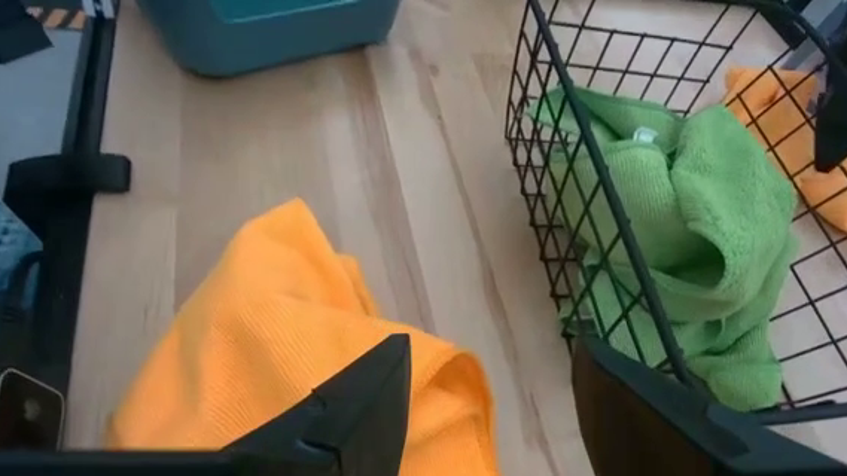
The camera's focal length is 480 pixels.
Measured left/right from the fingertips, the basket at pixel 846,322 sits 29.3 cm to the right.
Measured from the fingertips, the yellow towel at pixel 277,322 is 11.9 cm away.
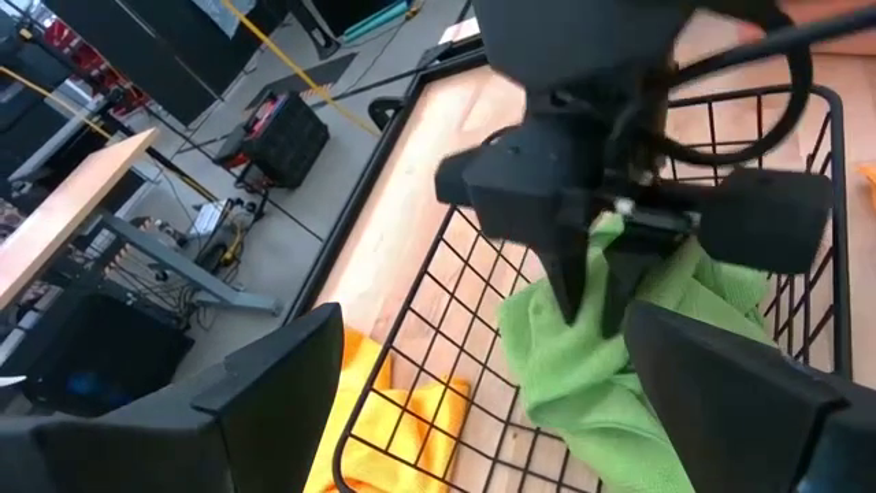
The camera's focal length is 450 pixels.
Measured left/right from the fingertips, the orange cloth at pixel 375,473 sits 6.4 cm to the left.
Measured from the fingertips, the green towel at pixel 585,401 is 17.4 cm away.
